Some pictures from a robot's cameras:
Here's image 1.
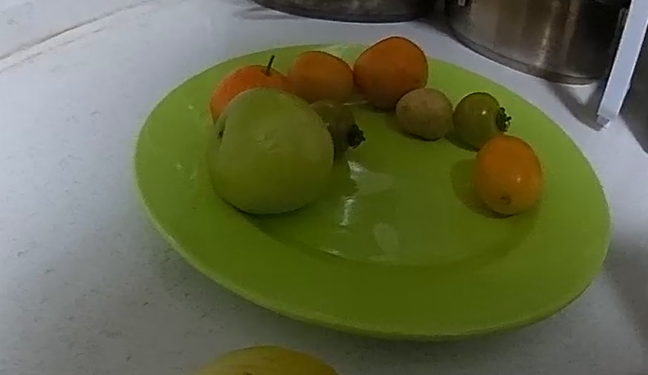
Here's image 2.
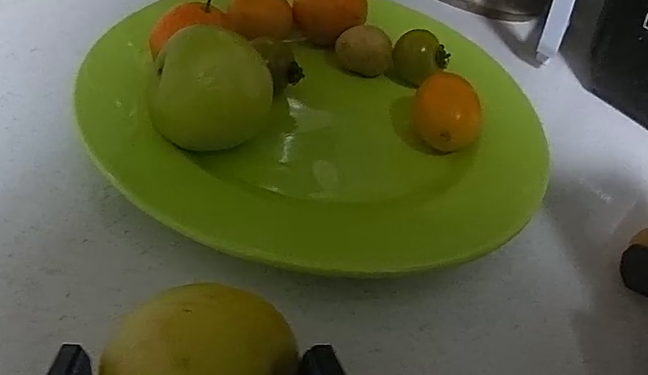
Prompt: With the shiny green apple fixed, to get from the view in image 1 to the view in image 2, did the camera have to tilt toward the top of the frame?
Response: No

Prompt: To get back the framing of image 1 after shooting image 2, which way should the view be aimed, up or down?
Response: Up

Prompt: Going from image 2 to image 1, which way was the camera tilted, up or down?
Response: Up

